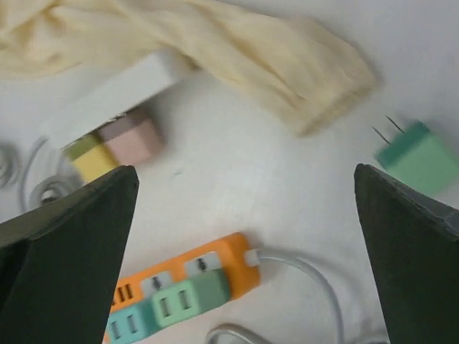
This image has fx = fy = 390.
(1) Could a parallel gripper set to 2 in close around the white power strip?
Options: Yes | No
Solution: Yes
(2) Kindly provide the distance between the white power strip at (157, 72) and the cream cloth at (21, 16).
Options: 8 in | 4 in
Solution: 8 in
(3) Range to the white power strip?
Options: 27 in | 40 in | 19 in | 13 in
Solution: 13 in
